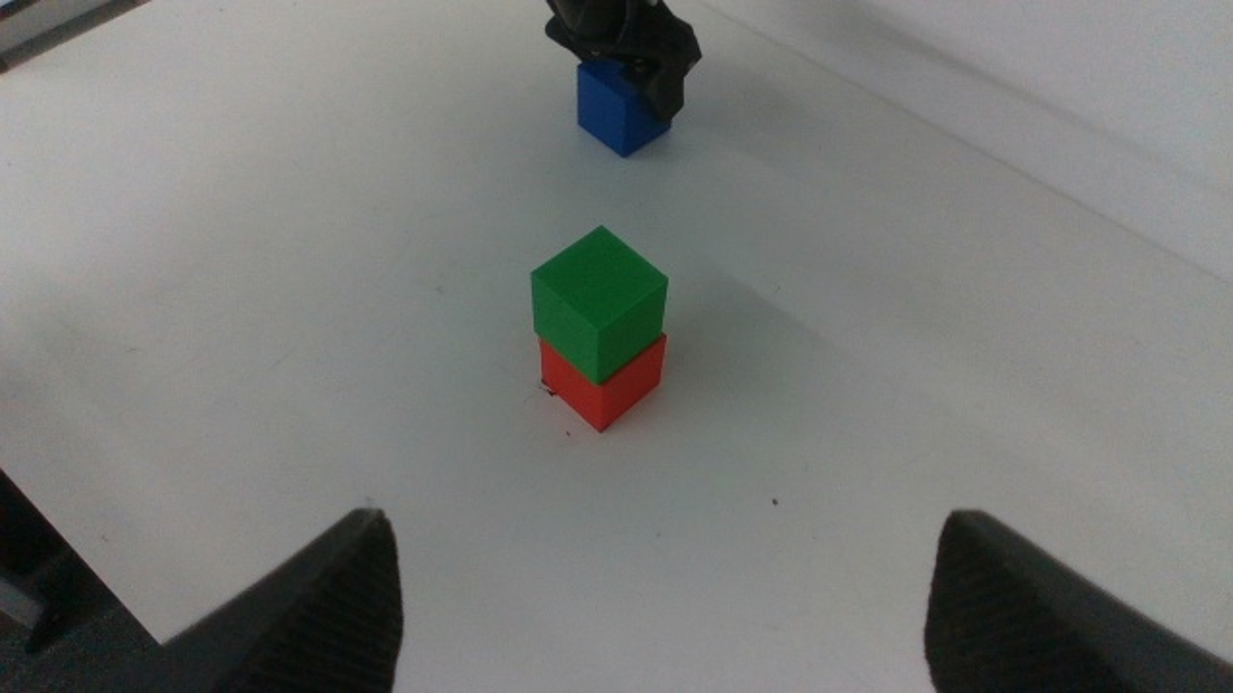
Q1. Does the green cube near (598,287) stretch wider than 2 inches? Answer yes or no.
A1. Yes.

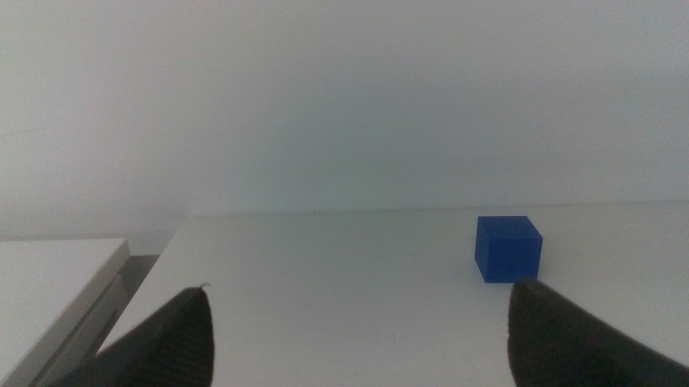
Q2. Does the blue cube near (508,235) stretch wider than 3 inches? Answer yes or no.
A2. No.

